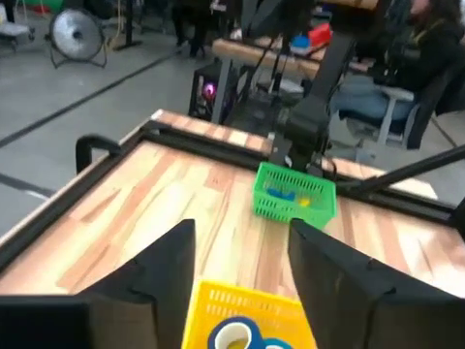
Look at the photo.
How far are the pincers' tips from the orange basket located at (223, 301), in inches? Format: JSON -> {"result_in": 12.2}
